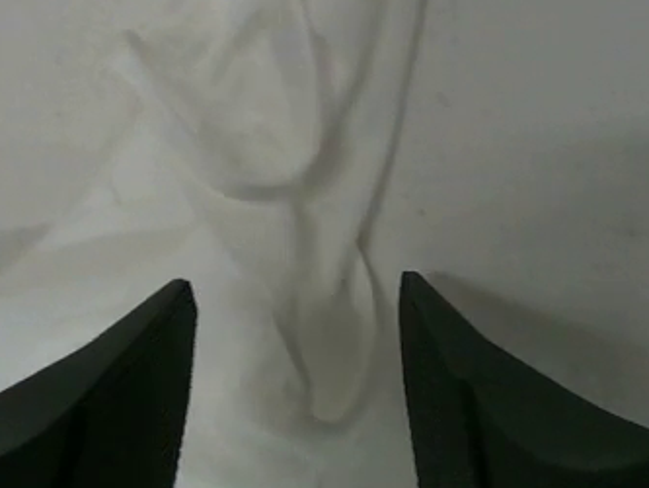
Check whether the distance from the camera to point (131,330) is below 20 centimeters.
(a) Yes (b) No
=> a
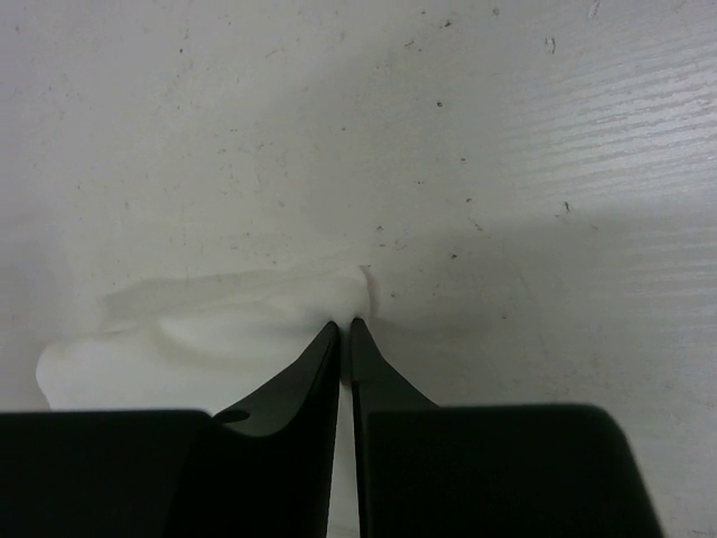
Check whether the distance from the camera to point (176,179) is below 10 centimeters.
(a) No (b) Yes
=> a
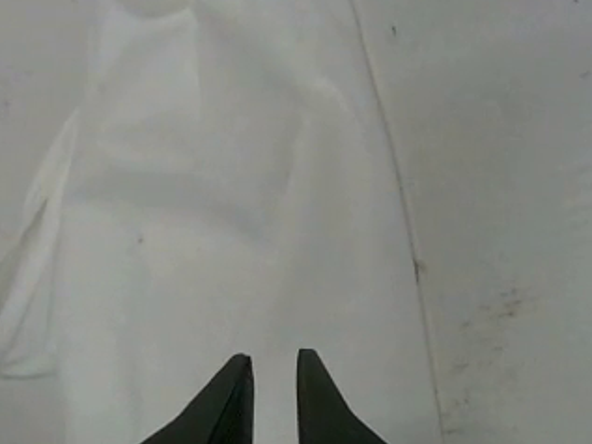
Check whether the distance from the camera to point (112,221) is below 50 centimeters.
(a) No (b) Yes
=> b
